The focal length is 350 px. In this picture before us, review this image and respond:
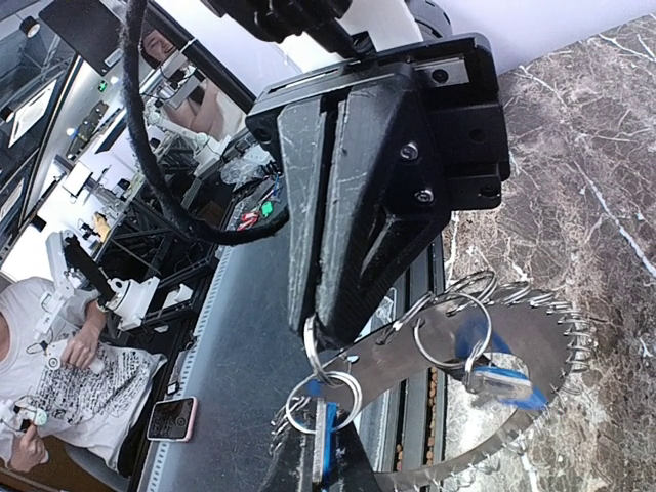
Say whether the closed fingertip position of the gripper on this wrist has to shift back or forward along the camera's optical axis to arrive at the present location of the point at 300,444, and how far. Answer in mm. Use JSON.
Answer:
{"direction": "back", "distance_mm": 19}

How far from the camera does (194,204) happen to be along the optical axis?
11.890ft

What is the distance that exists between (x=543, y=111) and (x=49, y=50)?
482.8 cm

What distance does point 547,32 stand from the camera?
1.458ft

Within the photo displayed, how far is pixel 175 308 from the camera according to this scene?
0.718 metres

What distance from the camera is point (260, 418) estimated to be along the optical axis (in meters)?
0.406

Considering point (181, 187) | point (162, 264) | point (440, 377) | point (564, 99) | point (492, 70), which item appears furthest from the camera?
point (181, 187)

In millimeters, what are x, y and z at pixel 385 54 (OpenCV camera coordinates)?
(24, -69, 112)

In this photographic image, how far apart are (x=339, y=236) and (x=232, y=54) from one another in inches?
25.61

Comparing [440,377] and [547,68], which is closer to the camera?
[440,377]

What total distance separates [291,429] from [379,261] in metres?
0.060

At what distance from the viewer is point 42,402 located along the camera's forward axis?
1.869 ft

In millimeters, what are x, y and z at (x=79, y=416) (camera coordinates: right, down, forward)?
(-568, 403, 636)

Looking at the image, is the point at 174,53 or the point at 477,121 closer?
the point at 477,121

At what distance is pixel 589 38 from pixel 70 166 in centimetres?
382.8

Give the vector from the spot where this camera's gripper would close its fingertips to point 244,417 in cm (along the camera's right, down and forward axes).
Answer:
(-9.9, 17.5, 33.1)

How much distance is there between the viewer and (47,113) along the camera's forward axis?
334.3 centimetres

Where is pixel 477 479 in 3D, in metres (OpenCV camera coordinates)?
(0.126, 0.184, 0.217)

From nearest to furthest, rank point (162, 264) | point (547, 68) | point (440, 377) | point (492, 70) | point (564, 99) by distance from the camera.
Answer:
point (492, 70) < point (440, 377) < point (564, 99) < point (547, 68) < point (162, 264)

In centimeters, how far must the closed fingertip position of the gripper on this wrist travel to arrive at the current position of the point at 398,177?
8.4

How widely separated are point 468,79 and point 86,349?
0.873 meters

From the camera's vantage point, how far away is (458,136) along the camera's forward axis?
0.388ft

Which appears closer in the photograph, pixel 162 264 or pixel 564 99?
pixel 564 99

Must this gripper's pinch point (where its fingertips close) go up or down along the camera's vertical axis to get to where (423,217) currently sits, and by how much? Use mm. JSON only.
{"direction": "up", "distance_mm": 63}

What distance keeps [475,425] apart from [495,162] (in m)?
0.229

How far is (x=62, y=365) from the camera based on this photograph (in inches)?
24.90

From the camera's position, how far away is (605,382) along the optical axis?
192 mm
